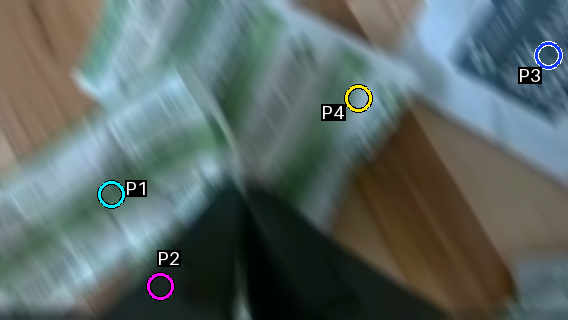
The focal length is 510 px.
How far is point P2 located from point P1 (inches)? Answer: 2.3 inches
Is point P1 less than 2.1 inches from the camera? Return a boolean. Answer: false
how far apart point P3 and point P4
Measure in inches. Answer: 1.3 inches
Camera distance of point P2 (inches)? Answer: 2.5 inches
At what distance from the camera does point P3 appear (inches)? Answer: 3.9 inches
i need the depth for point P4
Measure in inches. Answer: 4.1 inches
